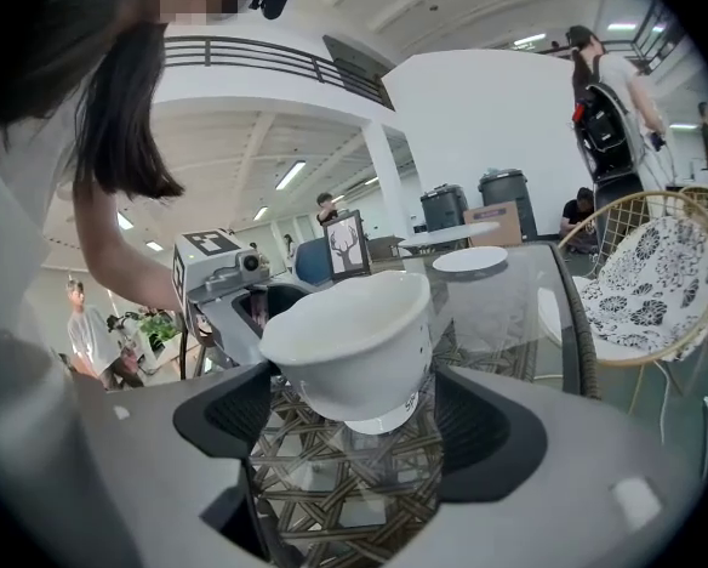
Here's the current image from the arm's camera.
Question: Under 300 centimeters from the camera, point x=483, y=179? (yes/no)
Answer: Yes.

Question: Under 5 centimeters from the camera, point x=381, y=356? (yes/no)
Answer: No.

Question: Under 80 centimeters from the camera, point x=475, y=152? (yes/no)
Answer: No.

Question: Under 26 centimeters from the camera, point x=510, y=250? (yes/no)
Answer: No.

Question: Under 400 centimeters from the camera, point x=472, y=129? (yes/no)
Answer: Yes.

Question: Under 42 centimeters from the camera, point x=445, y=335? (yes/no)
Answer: Yes.

